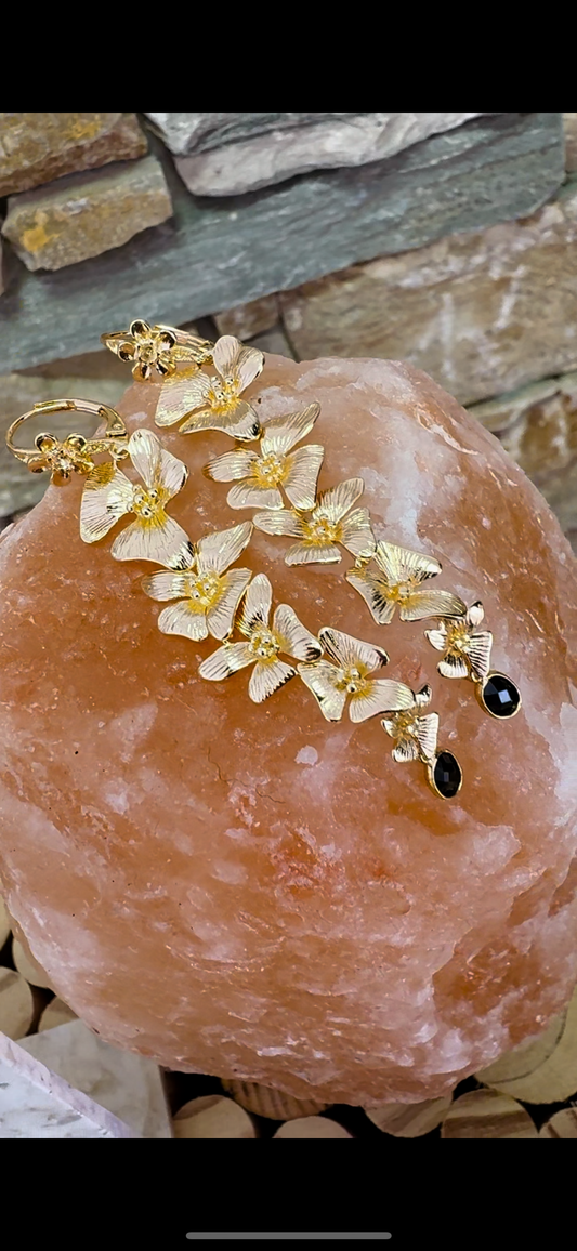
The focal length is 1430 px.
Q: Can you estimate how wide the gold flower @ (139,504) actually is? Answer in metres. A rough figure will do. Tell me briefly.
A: A gripper closing on the gold flower @ (139,504) needs an opening of about 0.02m.
